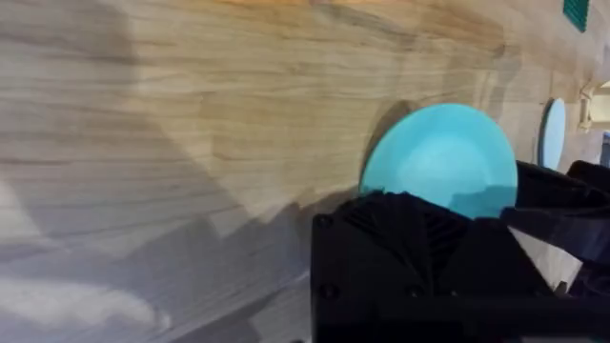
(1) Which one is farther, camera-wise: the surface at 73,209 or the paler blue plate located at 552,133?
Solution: the paler blue plate located at 552,133
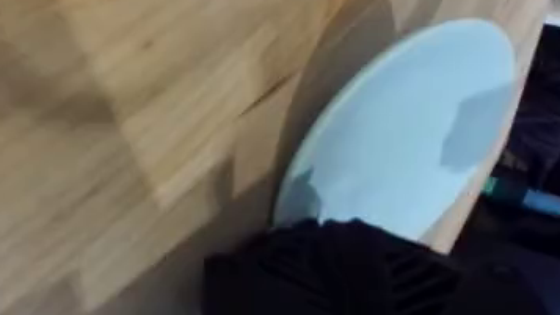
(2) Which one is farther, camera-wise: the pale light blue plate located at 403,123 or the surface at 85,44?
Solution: the pale light blue plate located at 403,123
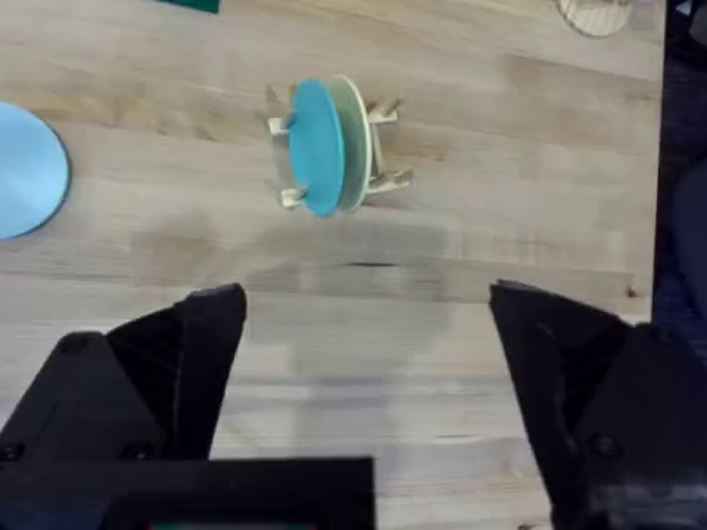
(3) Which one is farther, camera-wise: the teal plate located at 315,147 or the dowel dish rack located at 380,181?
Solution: the dowel dish rack
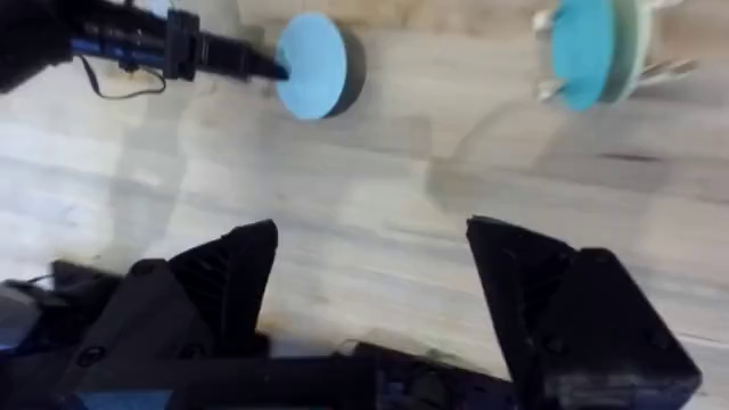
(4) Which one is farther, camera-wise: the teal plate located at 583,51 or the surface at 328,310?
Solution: the surface at 328,310
